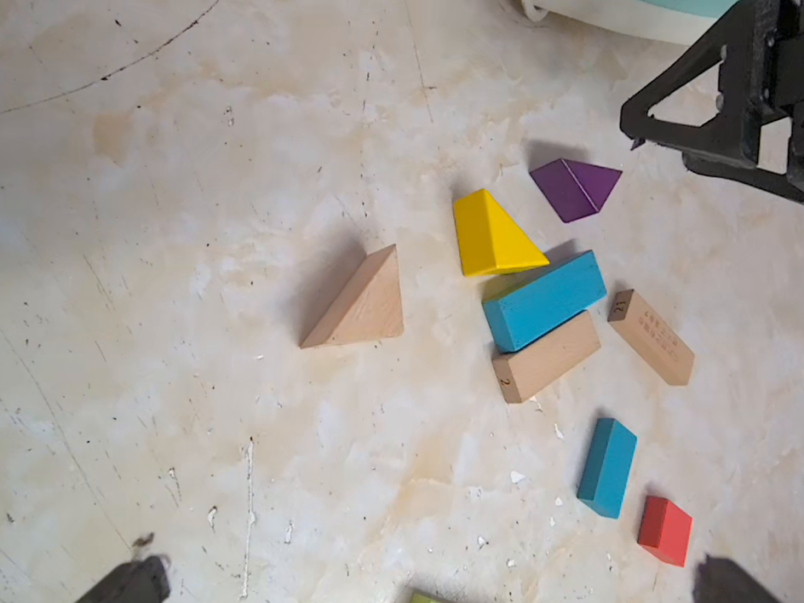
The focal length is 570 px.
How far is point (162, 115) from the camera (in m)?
0.246
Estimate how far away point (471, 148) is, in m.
0.343
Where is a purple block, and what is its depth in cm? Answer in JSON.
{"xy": [574, 184], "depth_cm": 34.9}
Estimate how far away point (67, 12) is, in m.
0.232
